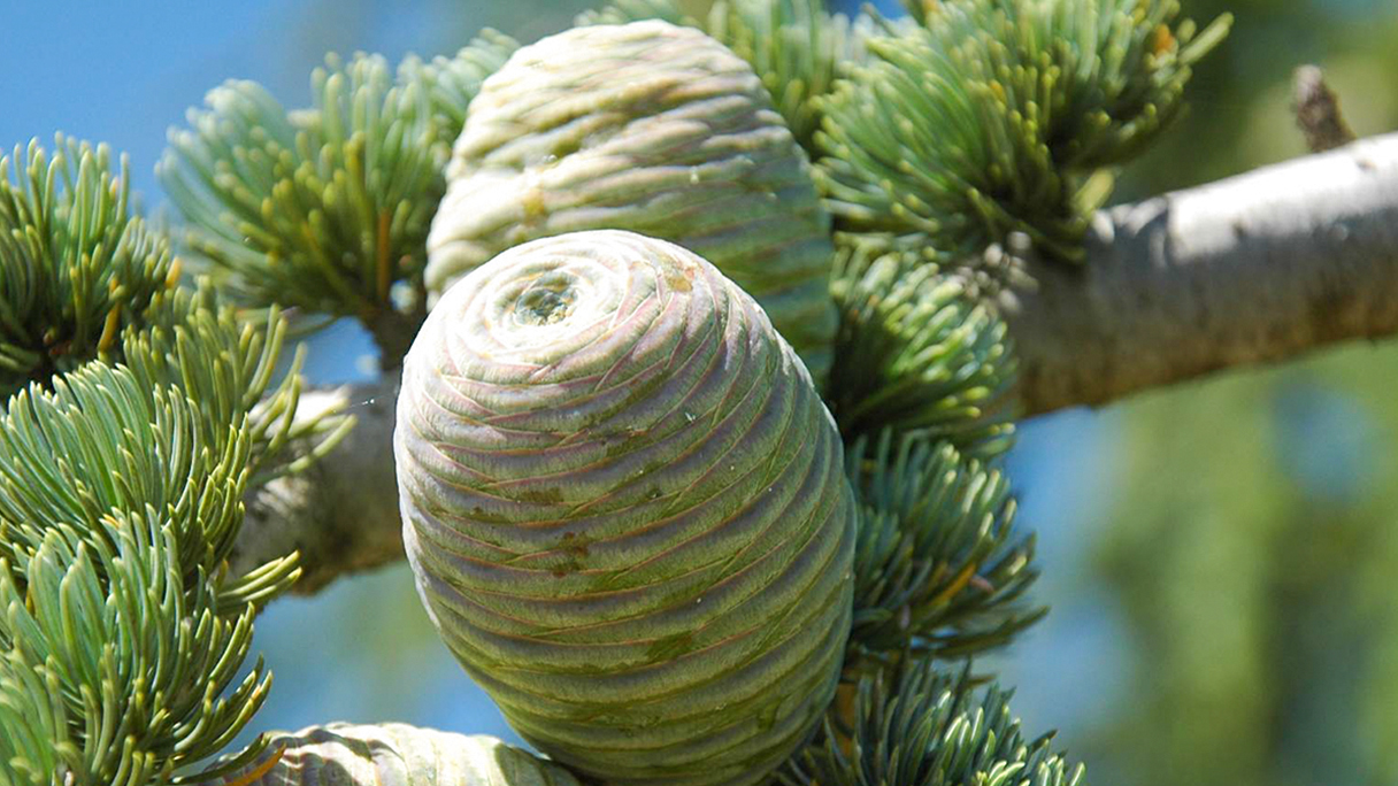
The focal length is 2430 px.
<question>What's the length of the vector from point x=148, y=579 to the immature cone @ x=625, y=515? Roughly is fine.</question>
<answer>53 mm</answer>
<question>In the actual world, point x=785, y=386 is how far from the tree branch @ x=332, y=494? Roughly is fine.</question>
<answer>96 mm</answer>
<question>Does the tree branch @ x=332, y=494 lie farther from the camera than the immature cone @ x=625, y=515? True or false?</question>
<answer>true</answer>
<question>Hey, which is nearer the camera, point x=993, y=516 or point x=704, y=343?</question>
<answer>point x=704, y=343</answer>
